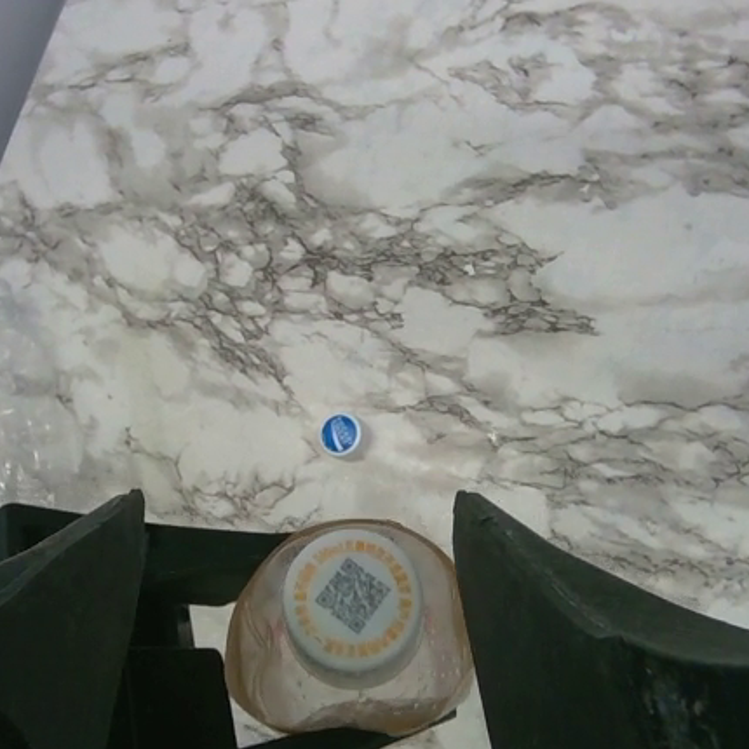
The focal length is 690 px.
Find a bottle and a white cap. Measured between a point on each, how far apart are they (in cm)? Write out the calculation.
Bottle: pixel (28, 434), depth ≈ 56.1 cm
White cap: pixel (354, 587), depth ≈ 14.0 cm
Difference across the image ≈ 25.0 cm
Depth difference = 56.1 − 14.0 = 42.1 cm
Straight-line distance = √(difference across the image² + depth difference²) = √(25.0² + 42.1²) = 49.0 cm
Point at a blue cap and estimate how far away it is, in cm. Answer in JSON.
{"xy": [342, 434], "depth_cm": 44.6}
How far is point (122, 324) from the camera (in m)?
0.547
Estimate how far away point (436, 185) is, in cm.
47.0
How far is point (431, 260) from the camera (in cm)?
46.1
